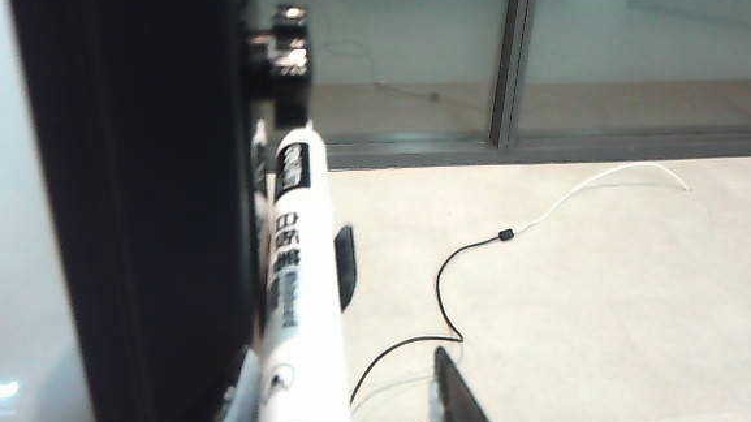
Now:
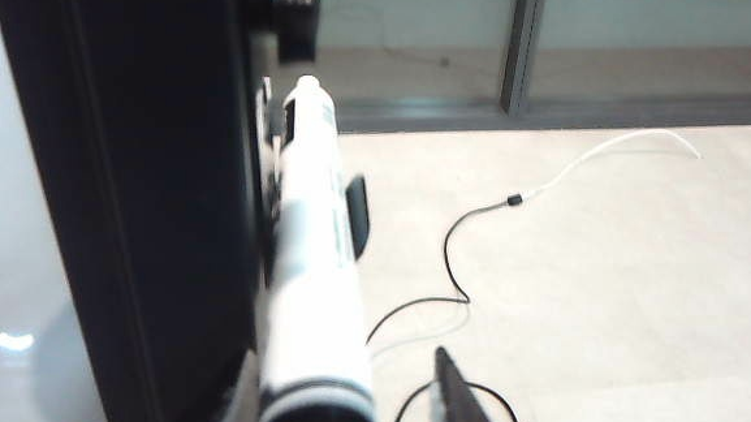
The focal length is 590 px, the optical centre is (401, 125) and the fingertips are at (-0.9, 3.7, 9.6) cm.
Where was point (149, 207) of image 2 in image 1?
[158, 253]
